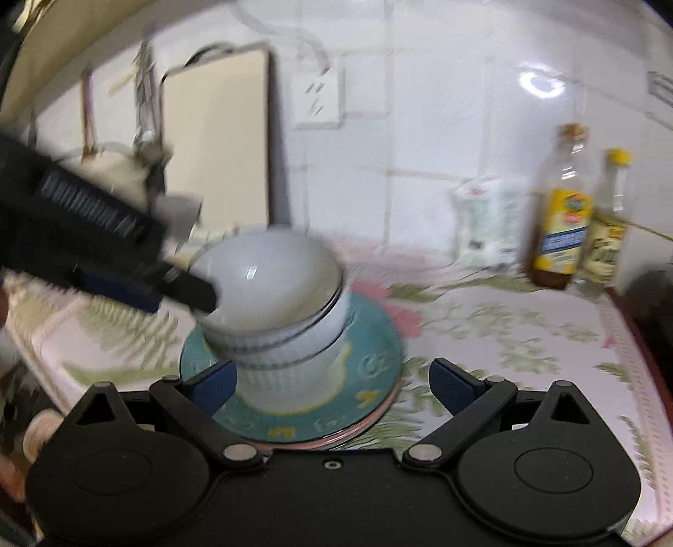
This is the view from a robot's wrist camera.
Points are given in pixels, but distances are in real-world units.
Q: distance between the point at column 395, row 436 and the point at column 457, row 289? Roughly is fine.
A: 246 millimeters
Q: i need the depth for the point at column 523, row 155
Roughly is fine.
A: 378 millimeters
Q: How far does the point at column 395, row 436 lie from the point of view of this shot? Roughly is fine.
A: 240 millimeters
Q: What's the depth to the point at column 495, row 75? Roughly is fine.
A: 328 millimeters
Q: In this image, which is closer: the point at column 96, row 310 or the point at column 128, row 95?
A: the point at column 96, row 310
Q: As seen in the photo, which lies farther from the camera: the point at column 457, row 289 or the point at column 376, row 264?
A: the point at column 376, row 264
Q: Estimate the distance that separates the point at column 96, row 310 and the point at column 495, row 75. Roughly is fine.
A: 706 millimeters
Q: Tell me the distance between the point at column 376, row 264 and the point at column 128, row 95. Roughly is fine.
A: 700 millimeters
